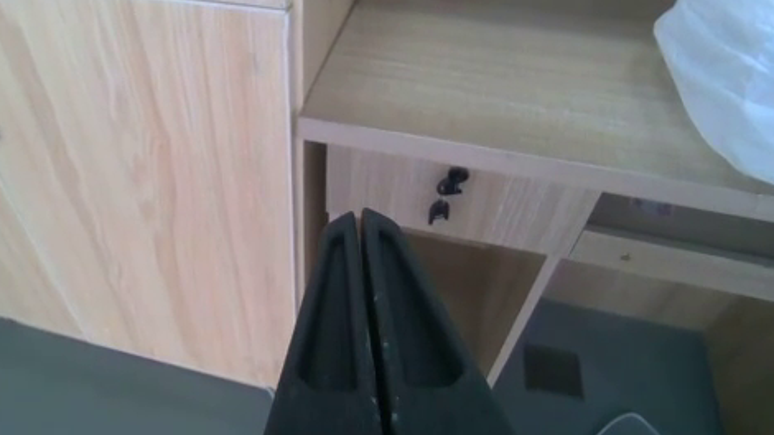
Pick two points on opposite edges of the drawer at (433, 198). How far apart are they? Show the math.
Actual size ≈ 26.4 cm
Opposite edges: (328, 181), (583, 224)
Size in pixels = sqrt((583 - 328)^2 + (224 - 181)^2) = 259 px
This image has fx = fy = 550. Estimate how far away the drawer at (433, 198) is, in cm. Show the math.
Distance from the camera = focal length * actual size / size in pixels = 550 * 26.4 / 259 = 56.1 cm
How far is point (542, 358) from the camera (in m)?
1.086
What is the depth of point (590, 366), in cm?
107.8
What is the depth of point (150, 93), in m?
0.560
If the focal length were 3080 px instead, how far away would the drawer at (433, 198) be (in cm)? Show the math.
Distance from the camera = focal length * actual size / size in pixels = 3080 * 26.4 / 259 = 313.9 cm
